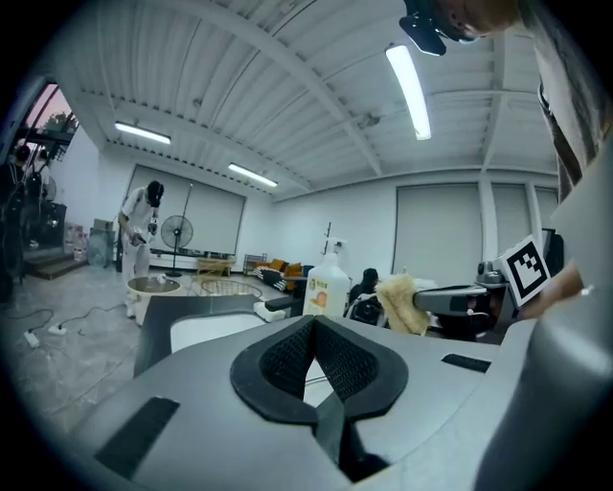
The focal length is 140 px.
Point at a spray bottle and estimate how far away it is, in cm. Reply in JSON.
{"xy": [329, 284], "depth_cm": 32.6}
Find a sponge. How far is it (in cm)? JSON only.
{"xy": [395, 292], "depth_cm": 19.0}
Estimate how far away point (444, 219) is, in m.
2.07
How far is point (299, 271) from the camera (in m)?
2.98
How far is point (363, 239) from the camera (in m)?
2.95
